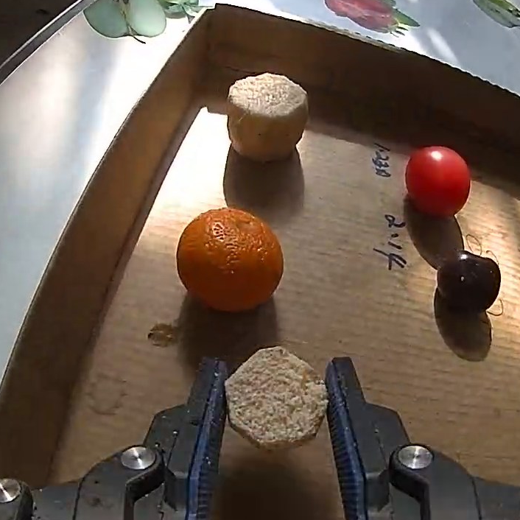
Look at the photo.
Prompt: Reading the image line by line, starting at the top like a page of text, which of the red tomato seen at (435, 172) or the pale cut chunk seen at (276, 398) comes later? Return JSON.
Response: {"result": "the pale cut chunk"}

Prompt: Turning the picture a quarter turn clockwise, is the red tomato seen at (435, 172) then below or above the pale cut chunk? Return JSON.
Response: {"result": "below"}

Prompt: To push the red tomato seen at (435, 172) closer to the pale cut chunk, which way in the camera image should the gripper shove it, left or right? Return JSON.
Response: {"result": "left"}

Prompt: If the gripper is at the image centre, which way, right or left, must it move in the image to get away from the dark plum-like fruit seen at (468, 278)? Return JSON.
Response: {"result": "left"}

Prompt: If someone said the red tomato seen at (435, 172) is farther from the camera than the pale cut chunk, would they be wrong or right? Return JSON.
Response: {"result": "right"}

